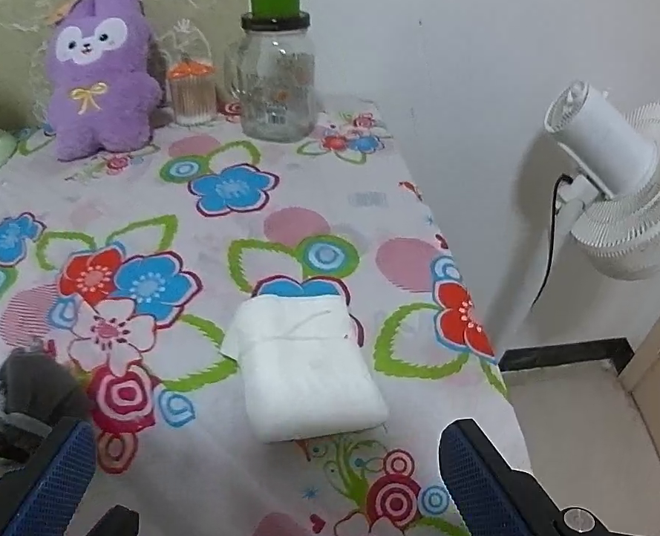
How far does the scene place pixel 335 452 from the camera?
0.753ft

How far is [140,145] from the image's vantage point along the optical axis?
0.47m

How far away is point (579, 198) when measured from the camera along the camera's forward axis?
58.2 centimetres

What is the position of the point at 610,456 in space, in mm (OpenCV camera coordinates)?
(767, 475, 975)

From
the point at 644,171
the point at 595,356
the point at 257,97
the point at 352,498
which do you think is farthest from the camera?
the point at 595,356

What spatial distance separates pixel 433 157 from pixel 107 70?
485 mm

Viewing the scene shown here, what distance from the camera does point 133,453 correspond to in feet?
0.71

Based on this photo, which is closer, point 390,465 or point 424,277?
point 390,465

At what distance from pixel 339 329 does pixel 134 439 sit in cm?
13.4

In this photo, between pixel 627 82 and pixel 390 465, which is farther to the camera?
pixel 627 82

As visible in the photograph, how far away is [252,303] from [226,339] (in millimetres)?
27

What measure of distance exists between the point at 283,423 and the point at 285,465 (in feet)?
0.08

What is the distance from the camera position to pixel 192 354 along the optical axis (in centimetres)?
27.0

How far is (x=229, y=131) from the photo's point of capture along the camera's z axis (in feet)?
1.68

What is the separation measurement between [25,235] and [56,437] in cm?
34.8

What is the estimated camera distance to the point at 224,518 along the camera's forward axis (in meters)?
0.20

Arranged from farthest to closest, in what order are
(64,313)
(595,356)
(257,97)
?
(595,356)
(257,97)
(64,313)

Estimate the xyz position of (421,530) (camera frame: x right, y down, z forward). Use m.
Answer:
(0.049, 0.128, 0.198)

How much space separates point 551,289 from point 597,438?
17.79 inches

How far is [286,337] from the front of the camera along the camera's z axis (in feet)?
0.83

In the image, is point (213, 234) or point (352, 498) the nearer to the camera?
point (352, 498)

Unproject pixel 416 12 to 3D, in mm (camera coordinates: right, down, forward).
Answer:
(126, -345, 544)

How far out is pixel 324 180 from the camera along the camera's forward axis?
0.43m
